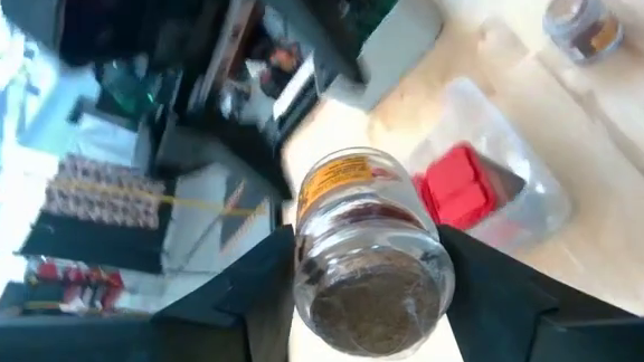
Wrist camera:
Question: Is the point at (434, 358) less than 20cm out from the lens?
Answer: no

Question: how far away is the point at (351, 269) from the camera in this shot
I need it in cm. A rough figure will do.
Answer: 8cm

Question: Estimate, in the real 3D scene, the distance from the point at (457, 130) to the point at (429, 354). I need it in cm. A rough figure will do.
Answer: 24cm

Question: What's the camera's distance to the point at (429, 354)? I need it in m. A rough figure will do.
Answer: 0.35m

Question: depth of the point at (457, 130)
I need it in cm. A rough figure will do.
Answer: 41cm

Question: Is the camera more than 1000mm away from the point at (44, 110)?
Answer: yes

